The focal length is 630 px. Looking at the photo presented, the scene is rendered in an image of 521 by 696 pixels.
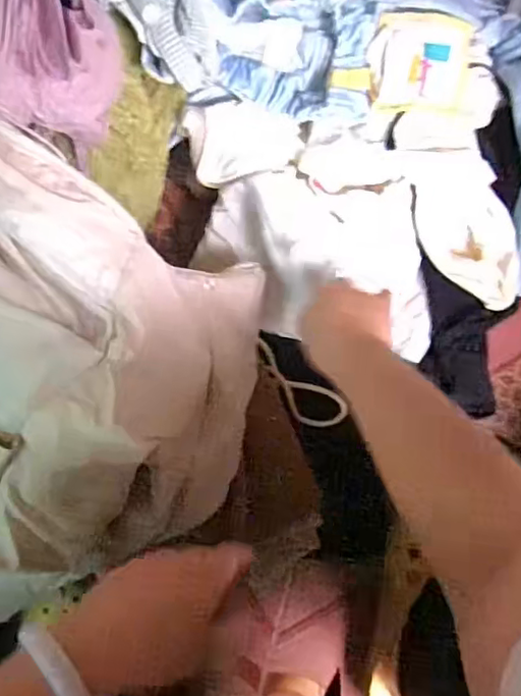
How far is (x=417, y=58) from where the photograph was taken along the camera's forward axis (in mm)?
576

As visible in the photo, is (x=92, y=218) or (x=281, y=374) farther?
(x=281, y=374)

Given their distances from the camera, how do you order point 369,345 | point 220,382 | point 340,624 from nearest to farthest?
1. point 369,345
2. point 220,382
3. point 340,624

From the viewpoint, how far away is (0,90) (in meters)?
0.46

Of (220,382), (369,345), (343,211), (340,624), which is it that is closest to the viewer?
(369,345)

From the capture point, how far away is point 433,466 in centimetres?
39.1

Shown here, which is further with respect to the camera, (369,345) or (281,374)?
(281,374)

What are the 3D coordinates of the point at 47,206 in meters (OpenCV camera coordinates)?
(-0.166, -0.110, 0.482)

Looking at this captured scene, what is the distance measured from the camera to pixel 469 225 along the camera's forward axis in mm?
646

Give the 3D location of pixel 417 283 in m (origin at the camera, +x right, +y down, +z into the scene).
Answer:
(0.165, -0.068, 0.651)

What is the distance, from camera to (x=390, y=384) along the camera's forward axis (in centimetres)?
44.2

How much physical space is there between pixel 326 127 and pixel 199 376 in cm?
27.3

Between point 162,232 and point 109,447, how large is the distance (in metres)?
0.33

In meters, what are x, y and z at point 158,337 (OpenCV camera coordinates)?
(-0.087, -0.009, 0.532)

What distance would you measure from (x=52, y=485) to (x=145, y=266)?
0.20m

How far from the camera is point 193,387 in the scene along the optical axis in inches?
22.00

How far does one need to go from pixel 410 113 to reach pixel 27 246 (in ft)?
1.23

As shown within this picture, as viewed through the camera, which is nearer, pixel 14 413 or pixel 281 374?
pixel 14 413

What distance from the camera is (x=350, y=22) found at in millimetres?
572

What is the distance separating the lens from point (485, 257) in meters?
0.64

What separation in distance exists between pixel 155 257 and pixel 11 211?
0.12 meters

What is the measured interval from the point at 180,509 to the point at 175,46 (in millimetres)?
418

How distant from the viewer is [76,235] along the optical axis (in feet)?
1.62
